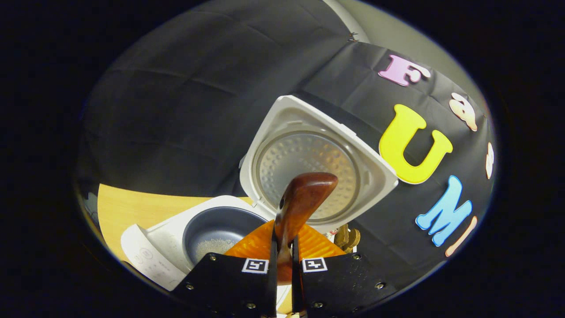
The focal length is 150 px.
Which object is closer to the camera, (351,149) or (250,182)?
(351,149)

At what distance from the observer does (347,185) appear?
18.1cm

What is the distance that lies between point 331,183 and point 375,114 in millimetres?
601

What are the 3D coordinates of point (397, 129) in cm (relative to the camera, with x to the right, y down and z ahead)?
(46.0, -14.8, 41.8)

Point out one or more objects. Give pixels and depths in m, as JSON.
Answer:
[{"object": "rice cooker", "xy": [177, 234], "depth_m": 0.204}, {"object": "wooden spoon", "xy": [300, 203], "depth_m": 0.080}]

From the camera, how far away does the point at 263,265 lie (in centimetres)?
6.0

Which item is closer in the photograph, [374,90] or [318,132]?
[318,132]

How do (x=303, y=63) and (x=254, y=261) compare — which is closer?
(x=254, y=261)

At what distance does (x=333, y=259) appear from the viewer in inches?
2.49

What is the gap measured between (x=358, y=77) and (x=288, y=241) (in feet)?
2.718

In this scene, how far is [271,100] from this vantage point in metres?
0.714

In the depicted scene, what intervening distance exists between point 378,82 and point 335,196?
2.341 ft

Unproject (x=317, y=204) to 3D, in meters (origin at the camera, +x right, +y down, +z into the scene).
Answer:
(0.021, 0.030, 0.082)

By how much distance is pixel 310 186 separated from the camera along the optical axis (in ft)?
0.251

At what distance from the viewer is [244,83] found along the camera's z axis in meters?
0.650

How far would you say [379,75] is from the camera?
48.3 centimetres

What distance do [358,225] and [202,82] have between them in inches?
43.80

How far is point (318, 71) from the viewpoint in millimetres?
620
